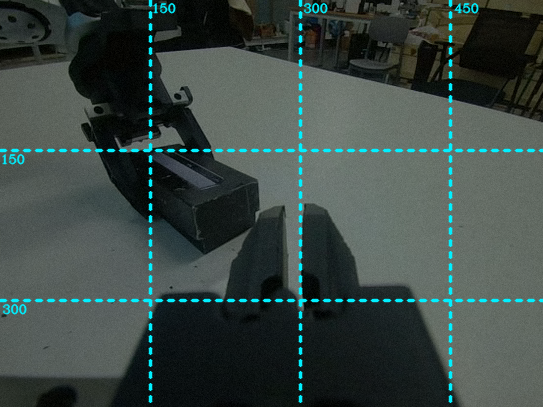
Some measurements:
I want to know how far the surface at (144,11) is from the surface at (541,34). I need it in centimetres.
323.0
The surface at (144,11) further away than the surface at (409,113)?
no
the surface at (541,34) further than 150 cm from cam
yes
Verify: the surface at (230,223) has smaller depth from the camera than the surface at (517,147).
yes
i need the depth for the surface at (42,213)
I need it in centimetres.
24.5
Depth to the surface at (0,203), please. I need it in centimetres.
25.7
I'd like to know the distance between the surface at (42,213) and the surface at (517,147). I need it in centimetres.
53.4
